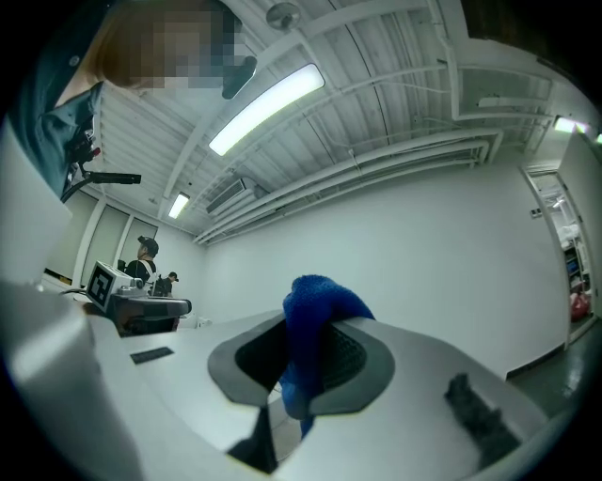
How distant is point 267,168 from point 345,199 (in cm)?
117.3

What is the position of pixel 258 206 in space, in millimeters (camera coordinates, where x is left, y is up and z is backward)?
(679, 516, -2071)

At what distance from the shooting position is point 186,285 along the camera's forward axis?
3.205 metres

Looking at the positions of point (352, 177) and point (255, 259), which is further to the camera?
point (255, 259)

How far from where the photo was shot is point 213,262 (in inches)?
137.20

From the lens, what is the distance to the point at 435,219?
3.639 ft

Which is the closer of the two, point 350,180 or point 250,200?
point 350,180

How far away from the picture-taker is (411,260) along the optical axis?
1.142 meters

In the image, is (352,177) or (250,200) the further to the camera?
(250,200)

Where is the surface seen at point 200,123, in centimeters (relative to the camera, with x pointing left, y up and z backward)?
(106.2, 121.4, -103.6)

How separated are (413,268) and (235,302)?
2.749 metres

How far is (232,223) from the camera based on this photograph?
2672mm

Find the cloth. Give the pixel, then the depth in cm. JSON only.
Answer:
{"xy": [308, 340], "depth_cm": 7.6}

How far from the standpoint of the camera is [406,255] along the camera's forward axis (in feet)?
3.887

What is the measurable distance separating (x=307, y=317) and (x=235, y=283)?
292.0cm

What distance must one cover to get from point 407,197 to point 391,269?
819 mm

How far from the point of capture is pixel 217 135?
3.419ft

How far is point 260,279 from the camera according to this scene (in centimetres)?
220.8
